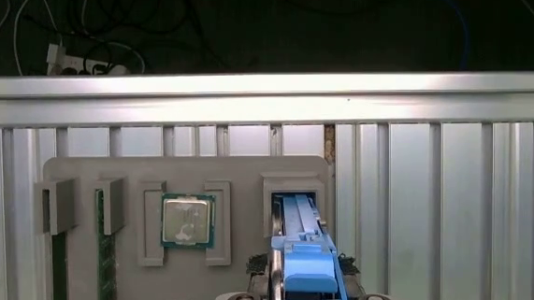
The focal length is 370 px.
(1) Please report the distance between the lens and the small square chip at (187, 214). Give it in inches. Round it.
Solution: 10
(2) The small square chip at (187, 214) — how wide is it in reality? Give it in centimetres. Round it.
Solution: 4
